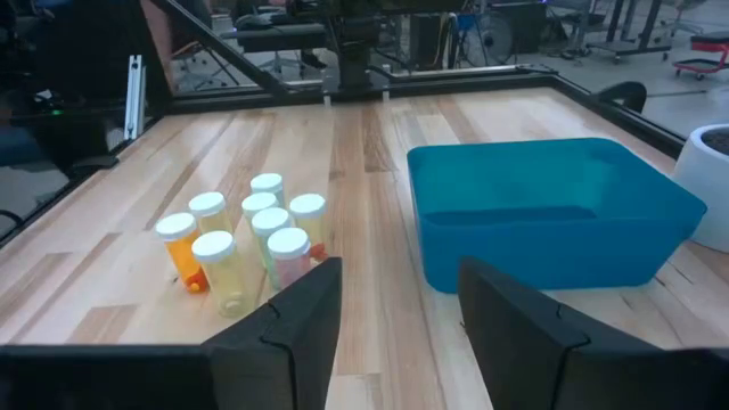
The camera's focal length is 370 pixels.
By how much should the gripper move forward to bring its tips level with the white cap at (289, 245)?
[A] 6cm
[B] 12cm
[B] 12cm
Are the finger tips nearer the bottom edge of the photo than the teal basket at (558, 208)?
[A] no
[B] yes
[B] yes
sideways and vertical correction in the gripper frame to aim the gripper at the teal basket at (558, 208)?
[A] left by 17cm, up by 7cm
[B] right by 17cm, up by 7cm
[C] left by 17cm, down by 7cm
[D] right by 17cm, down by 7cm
[D] right by 17cm, down by 7cm
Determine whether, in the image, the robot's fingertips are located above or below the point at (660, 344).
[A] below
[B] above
[B] above
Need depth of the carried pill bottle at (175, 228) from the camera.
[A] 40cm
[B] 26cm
[B] 26cm
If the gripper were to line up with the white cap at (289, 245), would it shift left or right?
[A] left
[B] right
[A] left
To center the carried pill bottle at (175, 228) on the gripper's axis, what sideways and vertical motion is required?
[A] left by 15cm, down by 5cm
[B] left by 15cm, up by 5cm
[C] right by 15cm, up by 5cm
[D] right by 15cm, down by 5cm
[A] left by 15cm, down by 5cm
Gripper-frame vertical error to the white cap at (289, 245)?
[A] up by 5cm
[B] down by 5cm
[B] down by 5cm
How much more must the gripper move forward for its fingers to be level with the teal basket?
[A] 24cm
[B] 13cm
[A] 24cm
